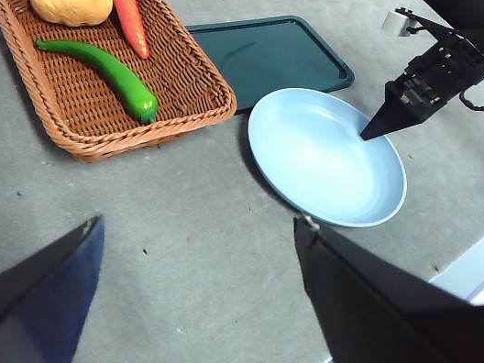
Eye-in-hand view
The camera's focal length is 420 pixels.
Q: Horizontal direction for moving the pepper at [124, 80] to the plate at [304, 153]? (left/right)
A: Right
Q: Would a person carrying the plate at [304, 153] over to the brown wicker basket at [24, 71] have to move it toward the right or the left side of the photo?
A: Left
